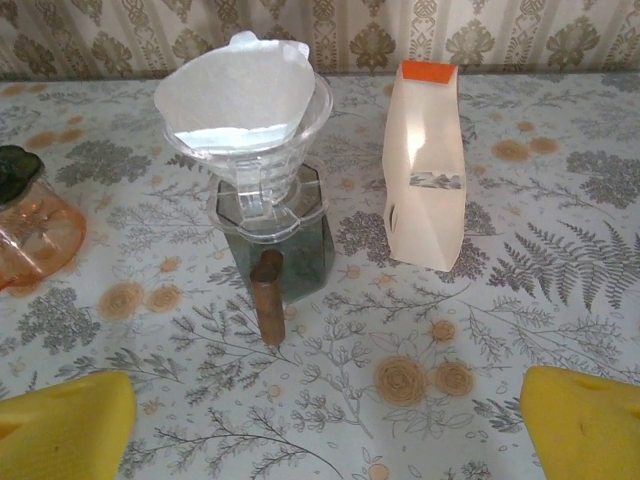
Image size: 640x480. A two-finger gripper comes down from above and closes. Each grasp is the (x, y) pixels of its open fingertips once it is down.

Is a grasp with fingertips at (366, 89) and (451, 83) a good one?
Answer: No

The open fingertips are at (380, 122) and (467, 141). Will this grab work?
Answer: Yes

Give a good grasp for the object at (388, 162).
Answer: [[371, 147], [467, 143]]

